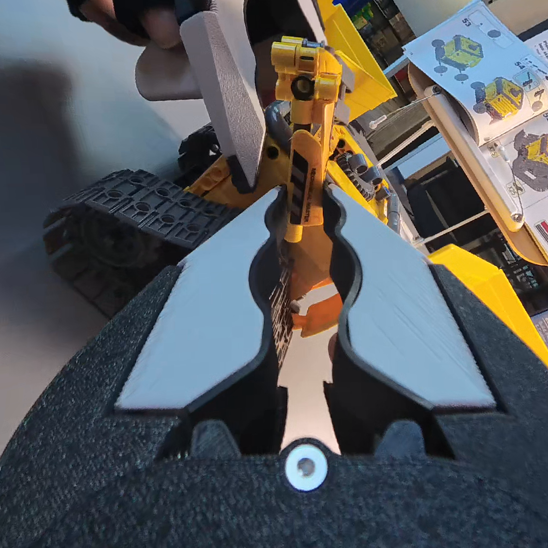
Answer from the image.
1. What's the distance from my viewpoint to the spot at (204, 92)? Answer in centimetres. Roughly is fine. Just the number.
13
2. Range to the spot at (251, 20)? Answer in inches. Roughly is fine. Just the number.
8
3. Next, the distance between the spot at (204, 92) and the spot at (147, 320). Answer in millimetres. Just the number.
92
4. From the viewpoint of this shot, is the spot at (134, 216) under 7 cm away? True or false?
false
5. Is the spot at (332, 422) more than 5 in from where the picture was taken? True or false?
true
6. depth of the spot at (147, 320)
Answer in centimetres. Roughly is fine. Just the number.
8
